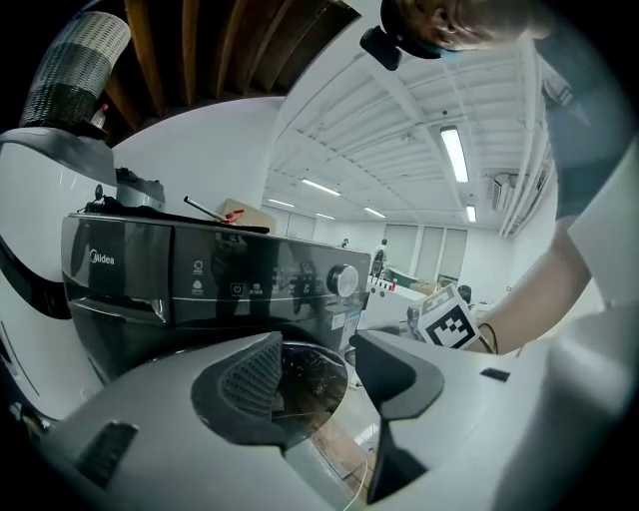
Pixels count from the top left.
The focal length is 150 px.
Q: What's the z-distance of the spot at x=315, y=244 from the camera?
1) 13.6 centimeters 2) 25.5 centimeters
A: 2
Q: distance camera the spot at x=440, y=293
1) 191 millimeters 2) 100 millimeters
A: 1
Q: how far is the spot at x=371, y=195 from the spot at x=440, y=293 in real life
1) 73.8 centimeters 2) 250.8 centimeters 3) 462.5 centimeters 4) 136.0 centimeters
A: 3
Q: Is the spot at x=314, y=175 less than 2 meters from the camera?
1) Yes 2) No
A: 2
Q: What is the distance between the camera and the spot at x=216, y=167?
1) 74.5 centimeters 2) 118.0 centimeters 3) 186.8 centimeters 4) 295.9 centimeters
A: 2
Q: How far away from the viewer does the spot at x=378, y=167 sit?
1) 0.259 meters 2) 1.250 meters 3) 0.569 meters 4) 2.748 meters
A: 4
